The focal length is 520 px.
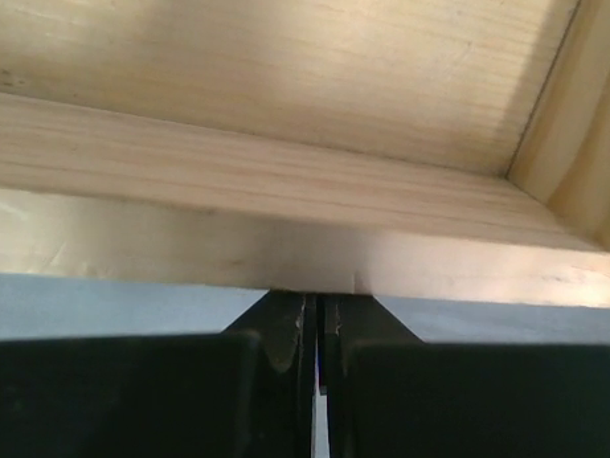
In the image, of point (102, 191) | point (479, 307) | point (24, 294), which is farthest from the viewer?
point (479, 307)

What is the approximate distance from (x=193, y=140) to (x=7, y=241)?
4.5 cm

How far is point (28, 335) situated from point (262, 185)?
9.2cm

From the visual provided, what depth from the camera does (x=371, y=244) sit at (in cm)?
10.1

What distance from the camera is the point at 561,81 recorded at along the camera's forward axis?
0.436 ft

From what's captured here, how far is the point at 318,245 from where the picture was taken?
10.0 centimetres

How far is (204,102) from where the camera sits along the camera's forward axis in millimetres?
127

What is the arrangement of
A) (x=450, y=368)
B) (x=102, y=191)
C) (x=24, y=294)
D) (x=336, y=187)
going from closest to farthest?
(x=450, y=368)
(x=102, y=191)
(x=336, y=187)
(x=24, y=294)

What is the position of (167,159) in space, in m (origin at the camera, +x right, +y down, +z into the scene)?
(-0.028, -0.014, 0.108)

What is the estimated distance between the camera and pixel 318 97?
0.429ft

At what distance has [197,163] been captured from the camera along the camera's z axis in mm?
109

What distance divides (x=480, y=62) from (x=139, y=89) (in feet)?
0.287

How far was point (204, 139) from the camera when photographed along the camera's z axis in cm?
12.2

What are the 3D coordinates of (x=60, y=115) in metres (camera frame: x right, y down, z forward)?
(-0.054, -0.025, 0.115)

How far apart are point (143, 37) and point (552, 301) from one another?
0.111m

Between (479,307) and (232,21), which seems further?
(479,307)

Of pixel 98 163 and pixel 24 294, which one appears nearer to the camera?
pixel 98 163

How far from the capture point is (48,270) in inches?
3.69

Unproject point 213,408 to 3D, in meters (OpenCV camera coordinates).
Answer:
(-0.006, 0.011, 0.033)

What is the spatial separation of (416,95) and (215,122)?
0.053 metres

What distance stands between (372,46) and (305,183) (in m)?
0.042

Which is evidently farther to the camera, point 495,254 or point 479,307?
point 479,307

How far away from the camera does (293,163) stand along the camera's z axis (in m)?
0.122
